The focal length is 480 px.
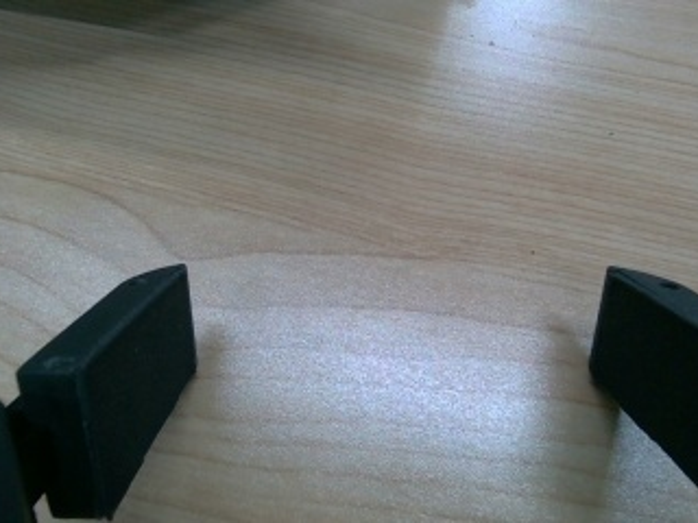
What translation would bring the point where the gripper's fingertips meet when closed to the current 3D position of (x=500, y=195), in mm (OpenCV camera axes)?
(31, -24, 11)

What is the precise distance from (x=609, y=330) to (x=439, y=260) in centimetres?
4.1

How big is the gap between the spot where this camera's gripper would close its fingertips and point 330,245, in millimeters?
17

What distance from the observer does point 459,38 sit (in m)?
0.151

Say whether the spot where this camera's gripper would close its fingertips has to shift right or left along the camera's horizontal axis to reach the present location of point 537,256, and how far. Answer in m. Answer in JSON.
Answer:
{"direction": "right", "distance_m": 0.037}

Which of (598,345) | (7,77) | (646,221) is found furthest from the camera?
(7,77)

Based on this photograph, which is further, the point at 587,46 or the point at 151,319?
the point at 587,46

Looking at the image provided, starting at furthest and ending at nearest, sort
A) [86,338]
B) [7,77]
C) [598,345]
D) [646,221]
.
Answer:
[7,77] > [646,221] > [598,345] > [86,338]

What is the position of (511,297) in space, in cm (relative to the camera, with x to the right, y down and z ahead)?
(3.8, 0.8, 11.0)

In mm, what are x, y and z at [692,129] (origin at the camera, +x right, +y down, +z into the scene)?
(98, -38, 134)

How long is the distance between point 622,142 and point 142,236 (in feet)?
0.431

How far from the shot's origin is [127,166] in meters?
0.127

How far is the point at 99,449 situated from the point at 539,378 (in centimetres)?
8.4

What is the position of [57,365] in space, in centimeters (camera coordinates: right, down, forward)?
(-3.5, 1.2, 5.7)

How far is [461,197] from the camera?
12.3cm

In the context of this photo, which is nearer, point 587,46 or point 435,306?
point 435,306

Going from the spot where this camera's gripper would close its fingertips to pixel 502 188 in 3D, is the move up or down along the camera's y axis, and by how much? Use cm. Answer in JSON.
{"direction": "up", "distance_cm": 2.6}

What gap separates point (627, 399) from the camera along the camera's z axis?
8.0cm

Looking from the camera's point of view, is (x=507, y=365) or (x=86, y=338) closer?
(x=86, y=338)

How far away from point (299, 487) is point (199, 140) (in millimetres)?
93

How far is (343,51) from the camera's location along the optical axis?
0.148 metres

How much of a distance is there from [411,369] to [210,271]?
5.2 cm

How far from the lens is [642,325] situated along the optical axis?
0.076 metres

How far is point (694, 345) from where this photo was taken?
0.217 feet

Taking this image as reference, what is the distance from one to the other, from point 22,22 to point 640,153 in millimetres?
196

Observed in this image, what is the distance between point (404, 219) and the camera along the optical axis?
12.0 cm

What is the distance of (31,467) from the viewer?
0.058 meters
